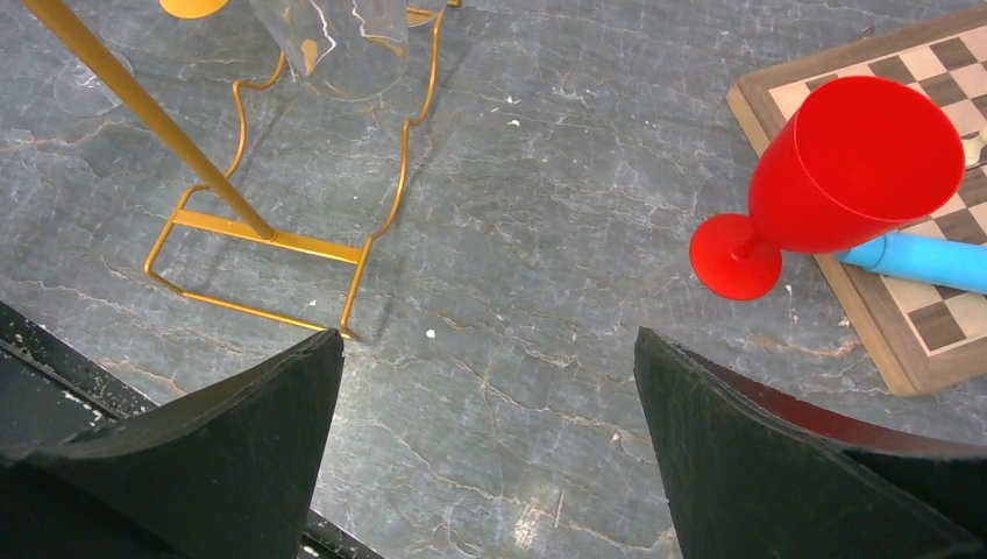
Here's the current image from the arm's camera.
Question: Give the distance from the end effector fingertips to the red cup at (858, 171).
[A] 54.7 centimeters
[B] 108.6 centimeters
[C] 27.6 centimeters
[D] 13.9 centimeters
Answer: C

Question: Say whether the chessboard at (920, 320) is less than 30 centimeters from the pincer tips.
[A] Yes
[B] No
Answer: B

